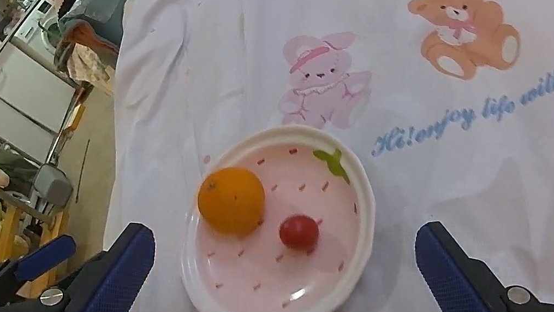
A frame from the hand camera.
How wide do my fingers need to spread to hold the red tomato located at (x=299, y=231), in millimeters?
about 33 mm
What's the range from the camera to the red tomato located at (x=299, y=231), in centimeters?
about 27.0 cm
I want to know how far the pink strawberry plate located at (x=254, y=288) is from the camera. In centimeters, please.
about 28.1 cm
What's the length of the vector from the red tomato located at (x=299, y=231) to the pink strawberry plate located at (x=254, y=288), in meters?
about 0.072 m
